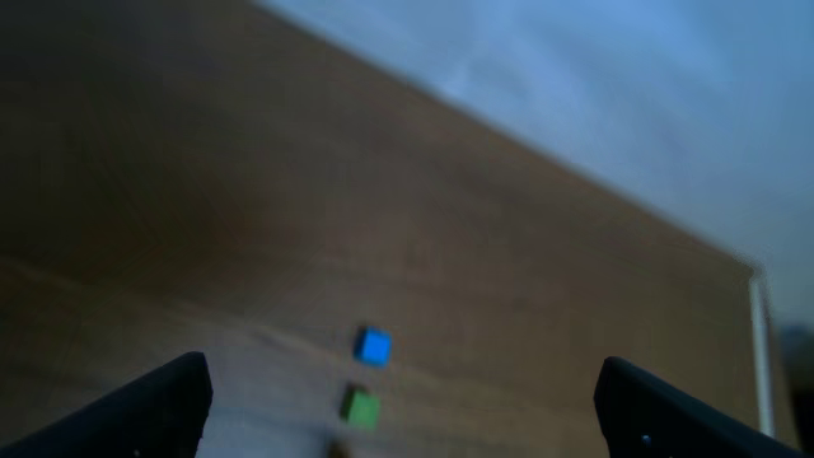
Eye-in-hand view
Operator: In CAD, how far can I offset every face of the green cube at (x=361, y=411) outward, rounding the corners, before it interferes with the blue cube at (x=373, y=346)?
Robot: Approximately 2.7 cm
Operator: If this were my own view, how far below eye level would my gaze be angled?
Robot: Approximately 55°
